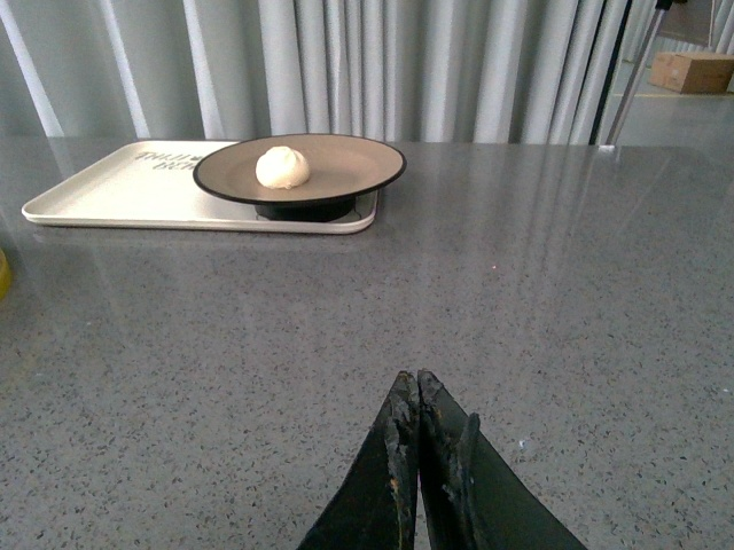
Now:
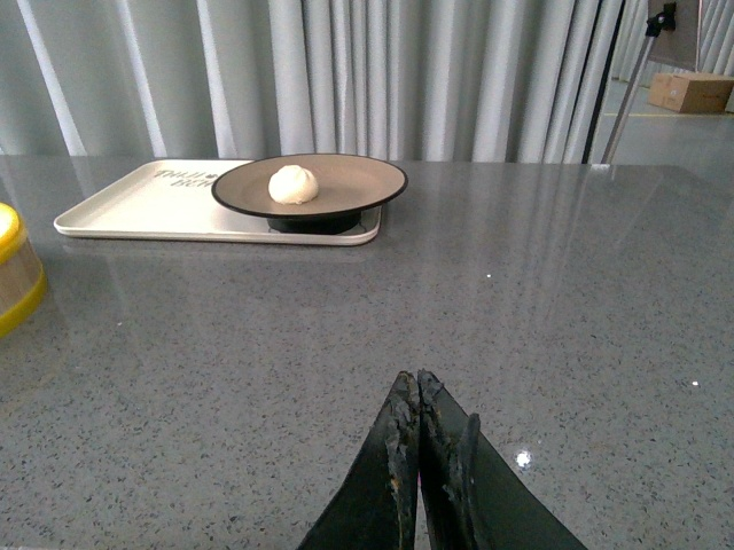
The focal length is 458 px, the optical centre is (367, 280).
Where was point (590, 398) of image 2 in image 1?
[610, 407]
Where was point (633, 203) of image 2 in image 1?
[645, 187]
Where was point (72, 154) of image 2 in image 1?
[49, 134]
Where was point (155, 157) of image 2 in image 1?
[137, 138]
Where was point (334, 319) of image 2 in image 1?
[325, 316]
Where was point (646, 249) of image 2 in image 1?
[662, 237]
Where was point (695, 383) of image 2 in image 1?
[726, 389]
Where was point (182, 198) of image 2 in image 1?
[164, 182]
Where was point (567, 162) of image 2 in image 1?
[573, 143]
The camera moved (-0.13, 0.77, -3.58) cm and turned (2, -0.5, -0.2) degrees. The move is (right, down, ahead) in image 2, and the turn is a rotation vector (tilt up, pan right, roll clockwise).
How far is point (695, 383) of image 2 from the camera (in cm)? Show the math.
Match in image 1: (726, 389)
Lens distortion: small
Without the rotation = (726, 389) rotated by (-2, 0.5, 0.2) degrees = (735, 408)
Parallax in x = 735 − 695 = 40 px
Pixels from centre = 735 − 367 = 368 px
Depth = (focal length × move right − pixels from centre × move ahead) ÷ parallax = (458 × (-0.13) − 368 × (-3.58)) ÷ 40 = (-59.54 − (-1317.44)) ÷ 40 = 1257.9 ÷ 40 = 31.4 cm
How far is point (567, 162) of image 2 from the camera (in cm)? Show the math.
Match in image 1: (573, 143)
Lens distortion: small
Without the rotation = (573, 143) rotated by (-2, 0.5, 0.2) degrees = (576, 160)
Parallax in x = 576 − 567 = 9 px, too small to triangulate
Depth by eye ≈ 78.0 cm
